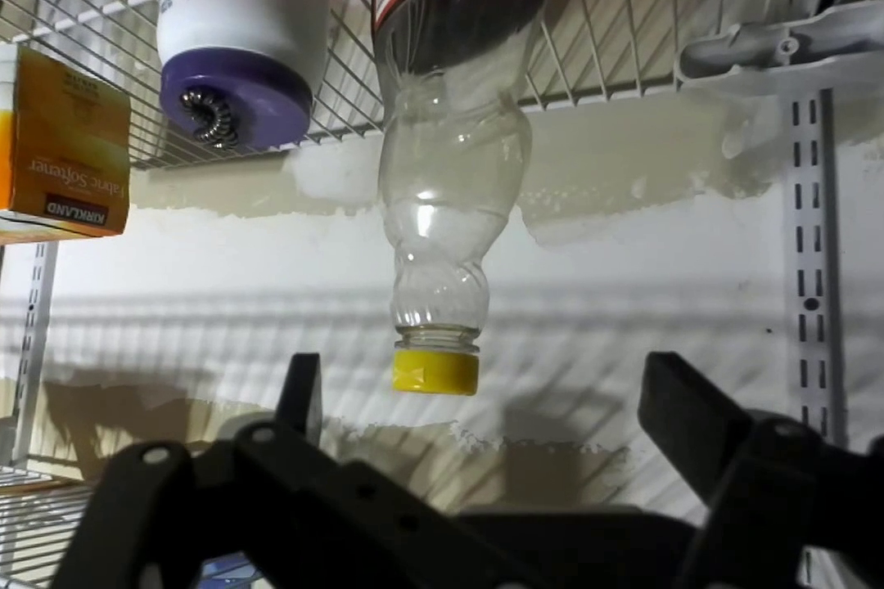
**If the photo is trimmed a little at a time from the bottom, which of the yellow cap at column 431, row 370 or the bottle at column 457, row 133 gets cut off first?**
the yellow cap

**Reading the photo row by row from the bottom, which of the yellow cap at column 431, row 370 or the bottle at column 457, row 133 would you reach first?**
the yellow cap

